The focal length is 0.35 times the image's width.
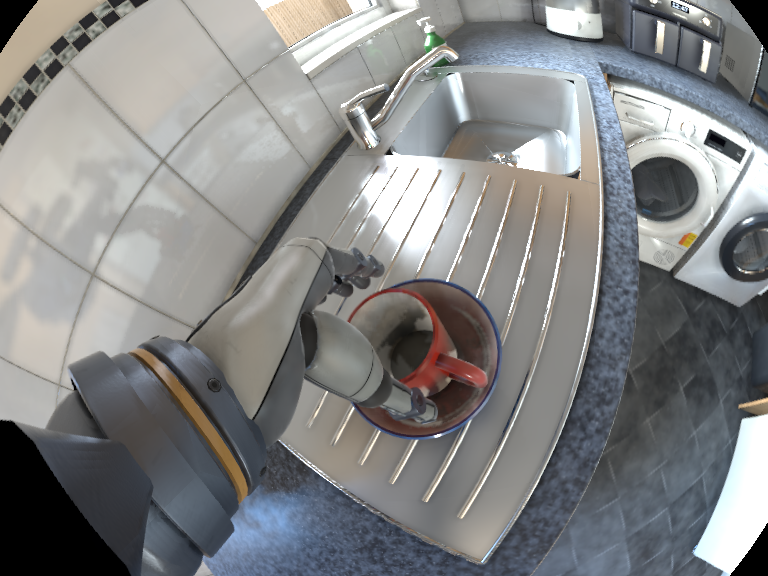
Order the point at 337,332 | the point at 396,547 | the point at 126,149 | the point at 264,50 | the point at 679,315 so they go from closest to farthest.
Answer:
the point at 337,332 < the point at 396,547 < the point at 126,149 < the point at 264,50 < the point at 679,315

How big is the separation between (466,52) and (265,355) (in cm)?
102.2

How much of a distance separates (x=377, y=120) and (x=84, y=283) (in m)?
0.575

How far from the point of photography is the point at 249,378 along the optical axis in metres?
0.067

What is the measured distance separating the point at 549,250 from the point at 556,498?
0.886 ft

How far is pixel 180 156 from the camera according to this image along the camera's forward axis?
302 millimetres

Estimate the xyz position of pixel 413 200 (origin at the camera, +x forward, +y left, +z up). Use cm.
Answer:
(38.5, -4.4, 12.9)

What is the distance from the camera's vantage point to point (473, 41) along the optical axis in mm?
678

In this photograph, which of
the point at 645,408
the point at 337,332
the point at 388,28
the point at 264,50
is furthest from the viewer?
the point at 645,408

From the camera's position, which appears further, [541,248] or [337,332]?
[541,248]

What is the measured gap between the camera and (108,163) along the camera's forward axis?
0.677 feet

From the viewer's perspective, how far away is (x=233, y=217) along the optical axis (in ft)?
1.385

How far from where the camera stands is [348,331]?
0.105 metres

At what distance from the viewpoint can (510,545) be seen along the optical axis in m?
0.157

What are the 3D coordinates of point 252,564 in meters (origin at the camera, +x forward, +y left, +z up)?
(0.212, 0.192, -0.404)

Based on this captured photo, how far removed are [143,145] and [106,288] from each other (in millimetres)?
218

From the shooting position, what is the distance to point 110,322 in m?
0.264

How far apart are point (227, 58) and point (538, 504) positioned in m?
0.734

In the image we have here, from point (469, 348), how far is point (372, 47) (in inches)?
30.32

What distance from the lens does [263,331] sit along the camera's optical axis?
77 millimetres

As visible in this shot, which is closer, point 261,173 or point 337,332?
point 337,332

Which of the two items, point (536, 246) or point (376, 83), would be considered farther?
point (376, 83)

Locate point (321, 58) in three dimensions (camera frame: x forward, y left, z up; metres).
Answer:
(0.467, 0.148, 0.542)
